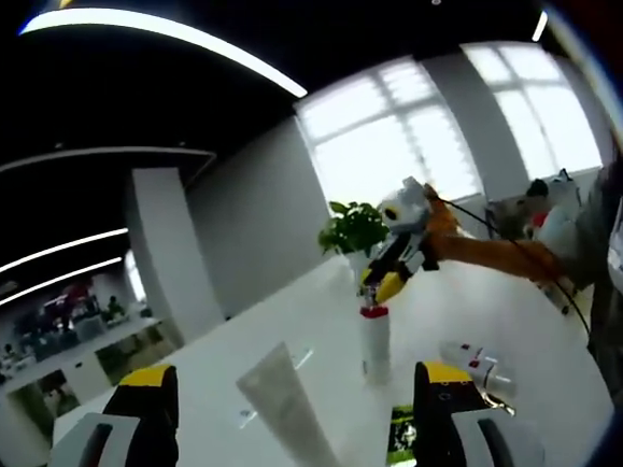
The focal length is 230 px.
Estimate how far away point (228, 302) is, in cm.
394.5
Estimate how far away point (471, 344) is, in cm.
29.2
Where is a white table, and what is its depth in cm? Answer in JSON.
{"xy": [258, 345], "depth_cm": 66.7}
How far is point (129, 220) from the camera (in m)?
2.54
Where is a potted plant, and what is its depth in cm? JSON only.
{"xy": [354, 229], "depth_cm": 99.4}
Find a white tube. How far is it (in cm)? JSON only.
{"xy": [288, 414], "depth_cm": 15.6}
